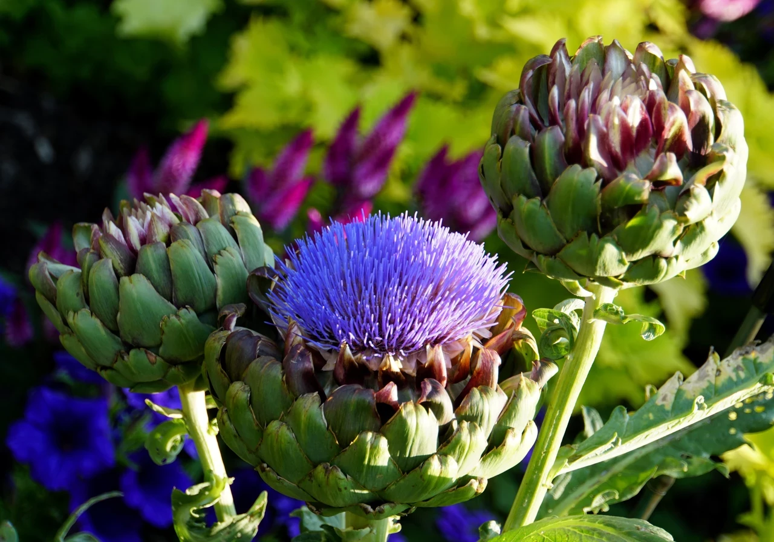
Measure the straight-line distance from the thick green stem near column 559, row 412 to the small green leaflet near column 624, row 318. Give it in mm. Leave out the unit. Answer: 42
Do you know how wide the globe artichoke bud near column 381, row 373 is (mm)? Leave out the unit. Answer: 98
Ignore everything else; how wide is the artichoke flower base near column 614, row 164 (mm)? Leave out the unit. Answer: 78
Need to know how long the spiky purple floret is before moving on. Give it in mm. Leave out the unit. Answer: 78
